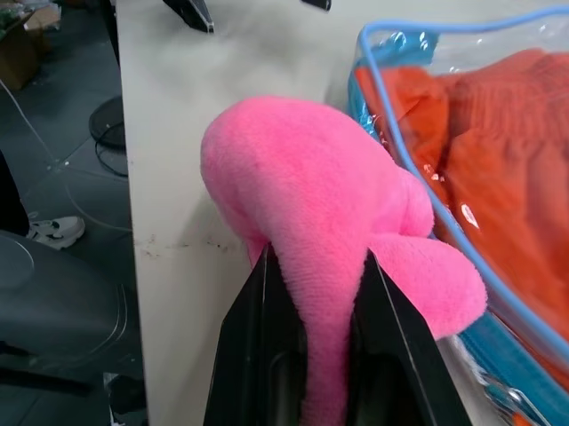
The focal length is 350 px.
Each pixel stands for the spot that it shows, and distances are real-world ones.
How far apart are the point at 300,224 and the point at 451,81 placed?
190 millimetres

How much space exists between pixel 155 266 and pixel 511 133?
19.0 centimetres

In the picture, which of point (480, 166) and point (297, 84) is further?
point (297, 84)

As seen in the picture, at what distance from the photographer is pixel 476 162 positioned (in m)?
0.170

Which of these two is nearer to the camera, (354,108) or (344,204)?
(344,204)

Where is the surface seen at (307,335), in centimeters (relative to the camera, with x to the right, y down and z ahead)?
(0.5, 2.1, 6.1)

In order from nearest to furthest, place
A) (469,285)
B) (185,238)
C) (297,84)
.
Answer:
1. (469,285)
2. (185,238)
3. (297,84)

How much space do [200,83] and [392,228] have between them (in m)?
0.200

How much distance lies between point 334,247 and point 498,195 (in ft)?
0.425

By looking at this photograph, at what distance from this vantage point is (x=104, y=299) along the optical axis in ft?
1.077

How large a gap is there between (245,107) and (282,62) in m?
0.205

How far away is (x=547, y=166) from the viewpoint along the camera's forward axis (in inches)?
6.54

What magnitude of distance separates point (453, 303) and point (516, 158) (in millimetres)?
122

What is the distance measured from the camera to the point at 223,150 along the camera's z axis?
0.083m

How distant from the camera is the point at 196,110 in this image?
9.07 inches

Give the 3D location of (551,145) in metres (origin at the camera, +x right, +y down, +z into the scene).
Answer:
(0.136, -0.034, 0.174)

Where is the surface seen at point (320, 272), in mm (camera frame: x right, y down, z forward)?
(7, 11, 65)

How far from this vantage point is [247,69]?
0.868ft

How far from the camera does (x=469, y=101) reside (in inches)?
7.77

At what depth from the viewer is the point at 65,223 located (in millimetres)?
1020

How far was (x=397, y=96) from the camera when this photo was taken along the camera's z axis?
193 millimetres

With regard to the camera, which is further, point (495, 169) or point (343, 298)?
point (495, 169)

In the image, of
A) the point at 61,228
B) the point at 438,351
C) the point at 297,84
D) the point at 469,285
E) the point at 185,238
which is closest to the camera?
the point at 438,351
